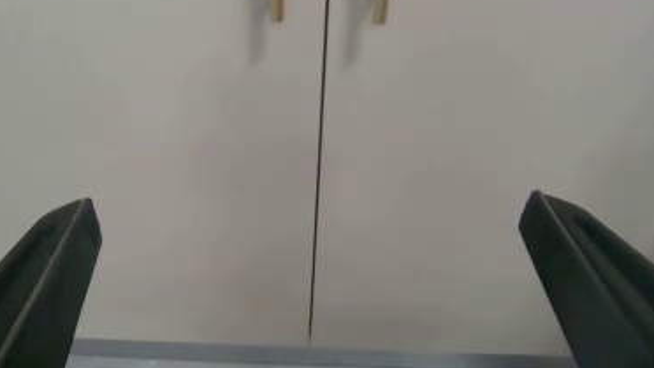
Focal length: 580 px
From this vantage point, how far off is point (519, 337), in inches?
That's 25.9 in.
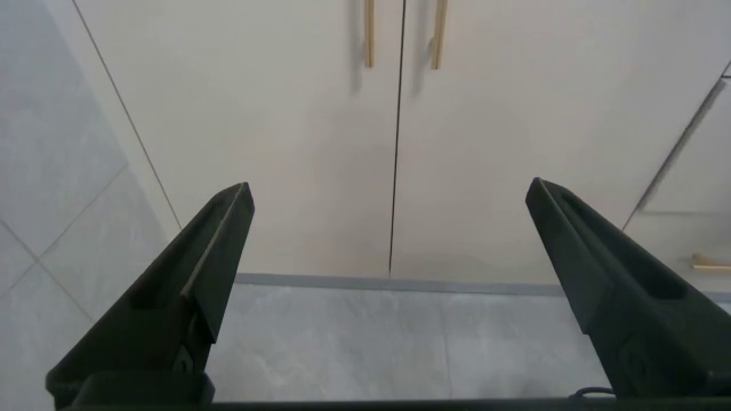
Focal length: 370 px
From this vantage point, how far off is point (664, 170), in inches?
That's 18.6 in.
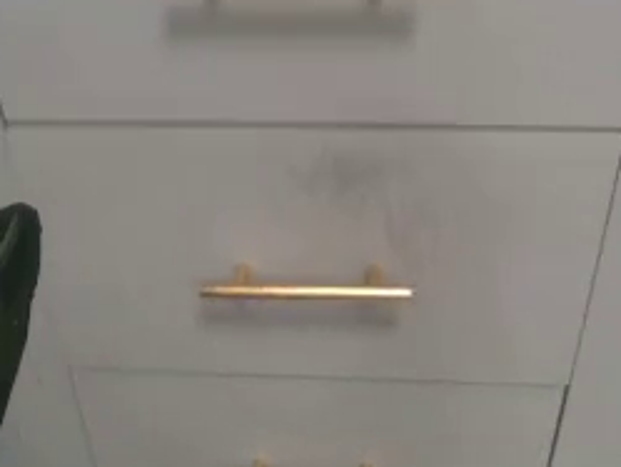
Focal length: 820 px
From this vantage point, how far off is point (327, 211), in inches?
That's 19.2 in.
